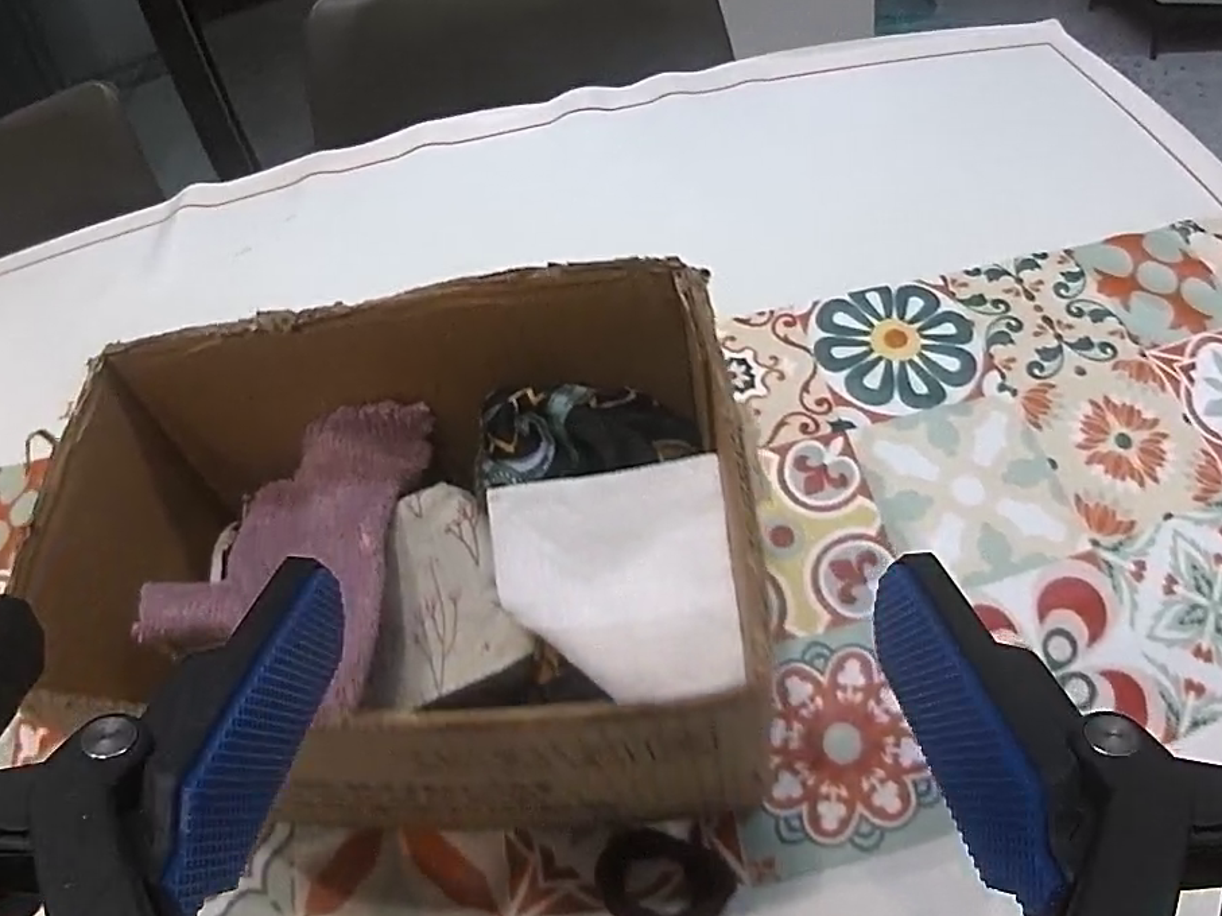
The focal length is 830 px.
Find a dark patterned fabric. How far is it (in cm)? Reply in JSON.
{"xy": [581, 422], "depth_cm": 28.0}
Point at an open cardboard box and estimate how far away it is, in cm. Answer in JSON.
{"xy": [540, 760], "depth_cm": 19.1}
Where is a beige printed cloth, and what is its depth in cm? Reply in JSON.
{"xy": [447, 597], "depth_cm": 28.0}
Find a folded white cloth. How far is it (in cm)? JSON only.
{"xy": [623, 573], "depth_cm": 25.1}
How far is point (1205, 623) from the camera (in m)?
0.282
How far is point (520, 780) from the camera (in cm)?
20.8
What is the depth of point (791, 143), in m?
0.577
